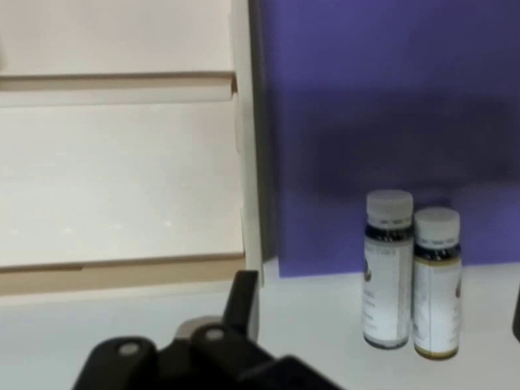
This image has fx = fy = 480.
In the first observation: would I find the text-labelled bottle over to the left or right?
Right.

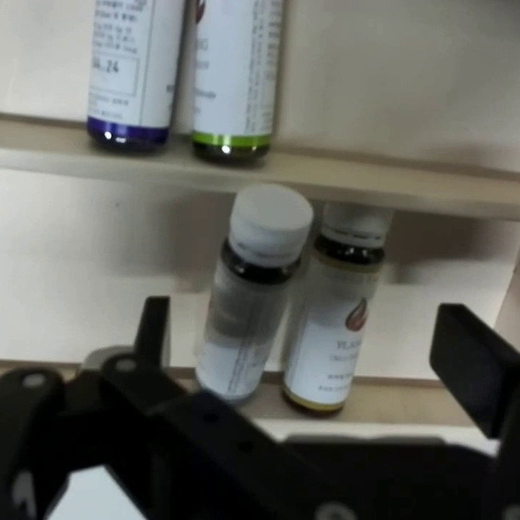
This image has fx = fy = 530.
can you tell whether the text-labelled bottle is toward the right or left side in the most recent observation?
Right.

